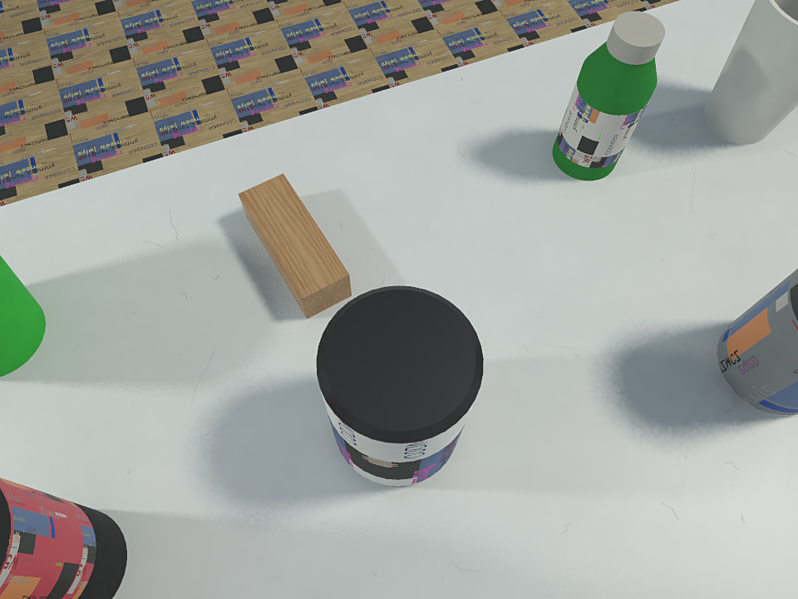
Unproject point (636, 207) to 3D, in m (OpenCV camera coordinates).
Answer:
(0.170, -0.066, 0.440)

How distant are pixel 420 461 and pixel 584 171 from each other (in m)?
0.255

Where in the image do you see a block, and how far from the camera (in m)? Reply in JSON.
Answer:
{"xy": [296, 245], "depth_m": 0.387}

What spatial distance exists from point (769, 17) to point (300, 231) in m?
0.322

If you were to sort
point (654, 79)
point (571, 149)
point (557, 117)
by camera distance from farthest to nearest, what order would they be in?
1. point (557, 117)
2. point (571, 149)
3. point (654, 79)

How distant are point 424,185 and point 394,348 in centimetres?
20.5

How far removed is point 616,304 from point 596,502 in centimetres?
12.9

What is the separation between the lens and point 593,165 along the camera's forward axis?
1.426 ft

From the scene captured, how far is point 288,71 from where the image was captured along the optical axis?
1702 mm

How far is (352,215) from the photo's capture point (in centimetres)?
43.3

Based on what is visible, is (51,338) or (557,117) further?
(557,117)

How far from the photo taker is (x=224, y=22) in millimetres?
1786

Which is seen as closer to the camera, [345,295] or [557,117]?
[345,295]

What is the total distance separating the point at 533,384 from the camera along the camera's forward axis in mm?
379

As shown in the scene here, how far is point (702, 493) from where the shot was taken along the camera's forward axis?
0.352 m

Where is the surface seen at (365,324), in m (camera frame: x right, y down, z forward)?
(-0.015, 0.011, 0.275)

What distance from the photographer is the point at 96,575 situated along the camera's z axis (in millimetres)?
297

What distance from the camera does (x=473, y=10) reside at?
1827mm
